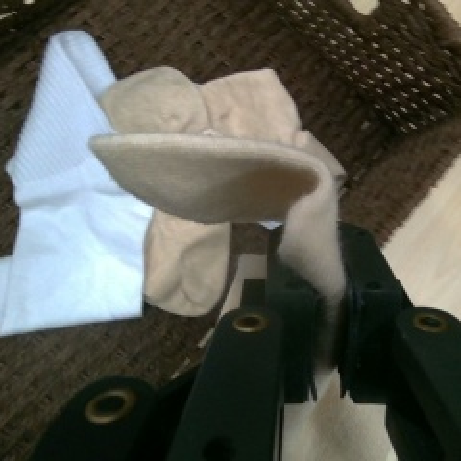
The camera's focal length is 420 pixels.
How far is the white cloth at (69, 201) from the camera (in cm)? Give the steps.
True size ≈ 19.0 cm
Edges: (57, 327), (85, 34)
Size in pixels = √((85 - 57)² + (327 - 34)²) = 294 px
Depth = focal length × true size / size in pixels = 420 × 19.0 / 294 = 27.1 cm
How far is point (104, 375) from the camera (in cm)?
27.2
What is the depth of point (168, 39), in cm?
30.3
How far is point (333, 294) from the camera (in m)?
0.08
